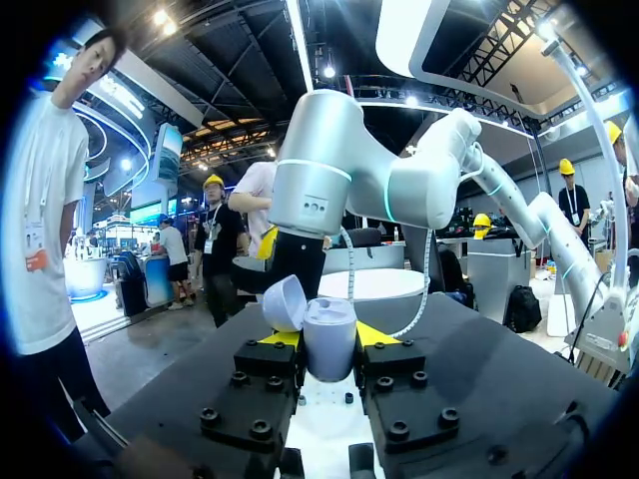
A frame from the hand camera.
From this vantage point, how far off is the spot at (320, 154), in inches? The spot at (320, 154) sits 8.6 inches from the camera.
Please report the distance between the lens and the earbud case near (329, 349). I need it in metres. In camera coordinates, the earbud case near (329, 349) has a depth of 0.089 metres.
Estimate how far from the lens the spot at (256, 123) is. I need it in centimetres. Relative to the camera, the spot at (256, 123) sits at a depth of 478.6 centimetres.
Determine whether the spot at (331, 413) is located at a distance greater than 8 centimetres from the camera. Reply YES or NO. YES
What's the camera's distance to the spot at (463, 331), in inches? From the viewpoint of this photo, the spot at (463, 331) is 13.9 inches away.
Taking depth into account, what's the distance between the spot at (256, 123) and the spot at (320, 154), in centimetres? Going straight from the spot at (256, 123) to the spot at (320, 154) covers 590.9 centimetres.
